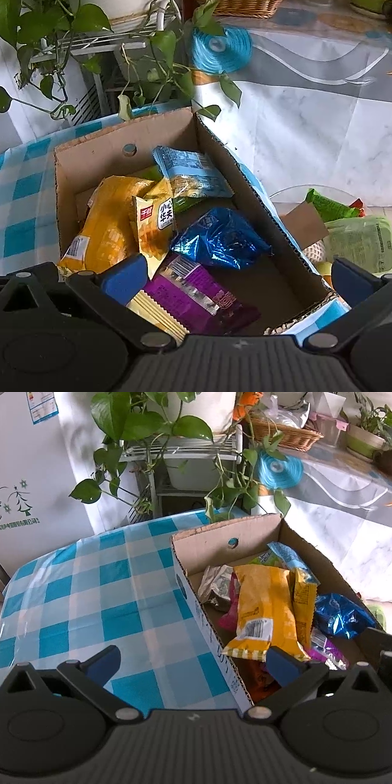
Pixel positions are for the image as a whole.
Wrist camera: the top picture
the shiny blue bag at pixel (222, 238) width:
0.05 metres
nearer of the open cardboard box at pixel (93, 148) and the purple packet at pixel (202, 297):
The purple packet
camera range to the large yellow bag at pixel (105, 223):
0.21 metres
